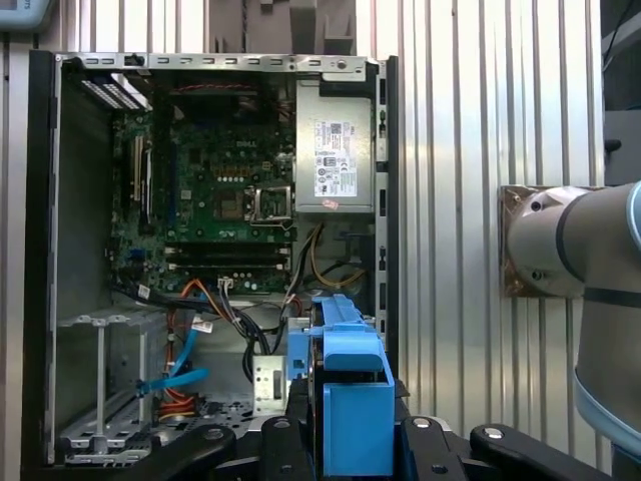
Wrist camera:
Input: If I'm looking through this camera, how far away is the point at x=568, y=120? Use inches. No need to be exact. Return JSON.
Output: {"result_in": 23}
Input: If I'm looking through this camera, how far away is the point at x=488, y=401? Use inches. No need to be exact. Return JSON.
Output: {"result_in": 22}
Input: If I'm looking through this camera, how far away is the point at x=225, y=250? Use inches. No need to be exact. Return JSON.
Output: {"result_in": 21}
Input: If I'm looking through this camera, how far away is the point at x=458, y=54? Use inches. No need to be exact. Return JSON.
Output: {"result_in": 23}
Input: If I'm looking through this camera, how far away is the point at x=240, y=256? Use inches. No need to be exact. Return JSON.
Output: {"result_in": 21}
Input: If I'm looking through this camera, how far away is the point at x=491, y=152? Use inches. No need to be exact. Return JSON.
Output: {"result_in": 22}
